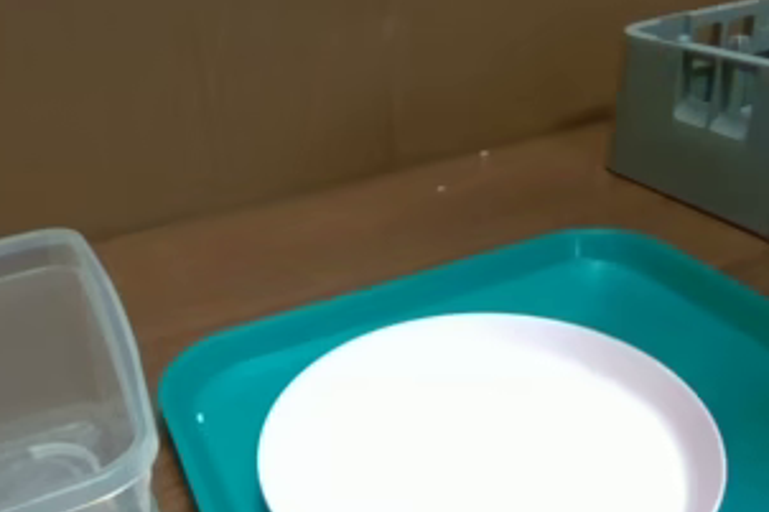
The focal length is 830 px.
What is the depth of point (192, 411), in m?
0.406
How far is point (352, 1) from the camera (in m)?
0.596
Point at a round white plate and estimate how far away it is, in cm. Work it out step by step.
Location: (492, 459)
Endpoints: (261, 472), (724, 472)
Span in pixels = 724 - 261 = 463 px
Actual span ≈ 18.1 cm
Distance from the camera = focal length * actual span / span in pixels = 830 * 18.1 / 463 = 32.4 cm
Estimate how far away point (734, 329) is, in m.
0.423
